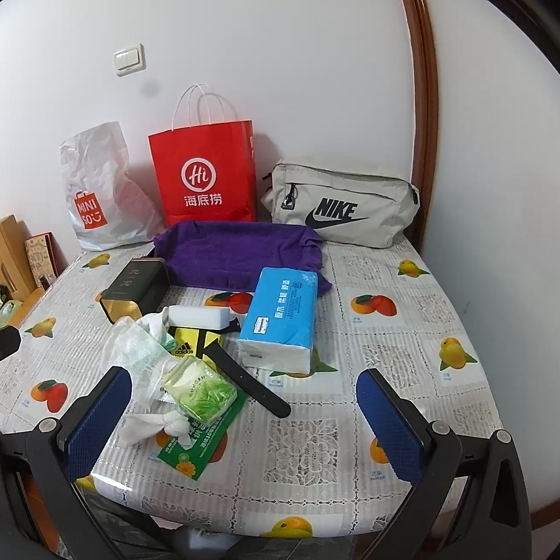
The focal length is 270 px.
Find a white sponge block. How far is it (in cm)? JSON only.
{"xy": [206, 318], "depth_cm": 36.2}
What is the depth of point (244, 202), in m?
0.600
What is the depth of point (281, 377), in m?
0.326
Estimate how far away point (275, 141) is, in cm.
61.9
